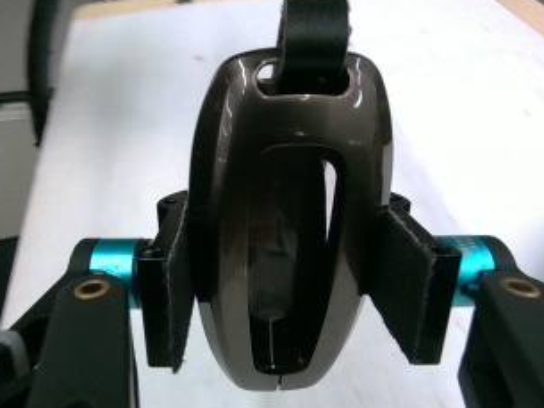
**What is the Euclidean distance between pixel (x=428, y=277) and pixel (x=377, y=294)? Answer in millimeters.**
22 mm

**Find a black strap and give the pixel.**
(x=316, y=25)

